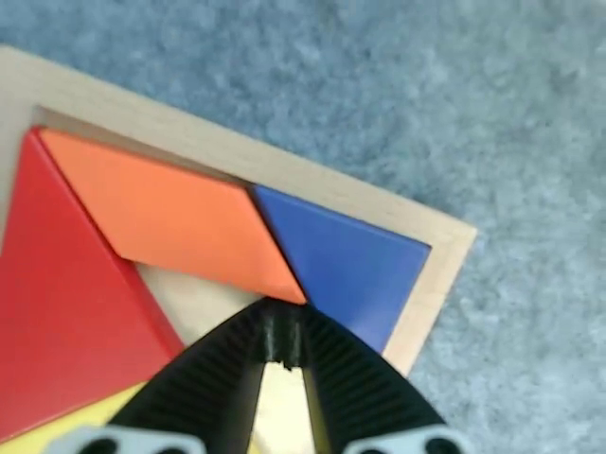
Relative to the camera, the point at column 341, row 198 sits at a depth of 10.9 cm.
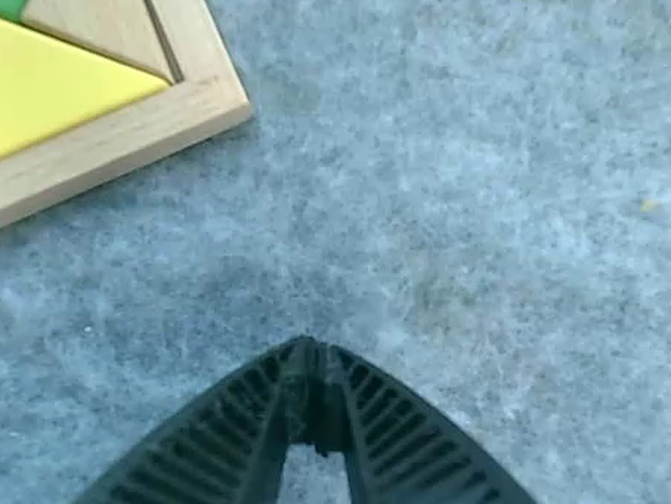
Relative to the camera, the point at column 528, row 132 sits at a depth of 13.6 cm.
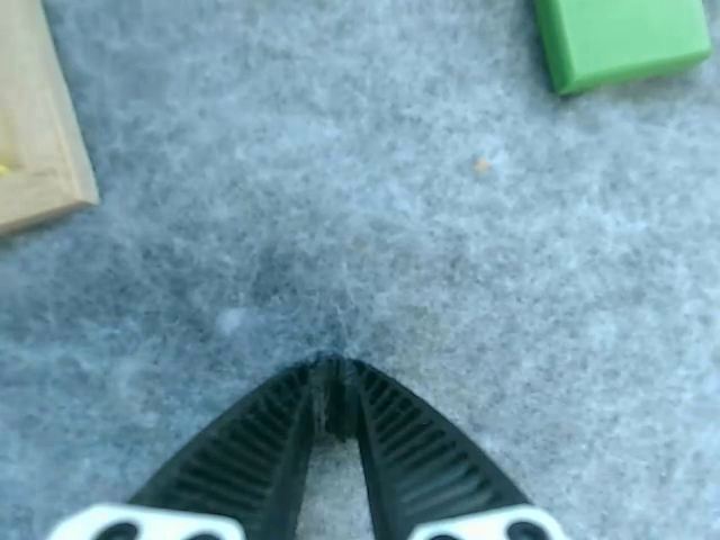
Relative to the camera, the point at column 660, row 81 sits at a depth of 13.2 cm.
